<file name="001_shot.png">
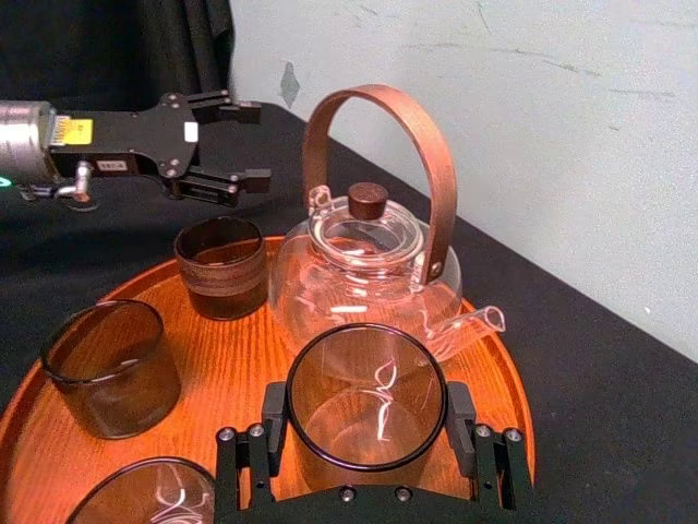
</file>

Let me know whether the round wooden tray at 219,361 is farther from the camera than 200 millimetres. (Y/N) Y.
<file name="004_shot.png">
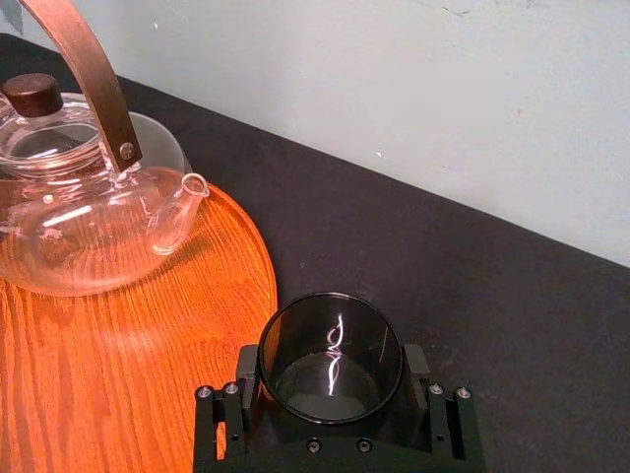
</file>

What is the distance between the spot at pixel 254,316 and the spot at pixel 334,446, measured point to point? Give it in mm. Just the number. 139
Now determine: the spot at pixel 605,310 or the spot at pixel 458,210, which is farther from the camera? spot at pixel 458,210
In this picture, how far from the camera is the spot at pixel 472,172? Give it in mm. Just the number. 325
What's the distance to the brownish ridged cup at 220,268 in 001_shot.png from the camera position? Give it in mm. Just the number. 318
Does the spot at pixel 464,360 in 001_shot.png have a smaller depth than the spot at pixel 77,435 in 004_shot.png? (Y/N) N.
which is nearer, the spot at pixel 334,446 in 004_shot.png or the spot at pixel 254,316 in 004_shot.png spot at pixel 334,446 in 004_shot.png
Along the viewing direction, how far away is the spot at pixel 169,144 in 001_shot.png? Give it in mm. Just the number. 314
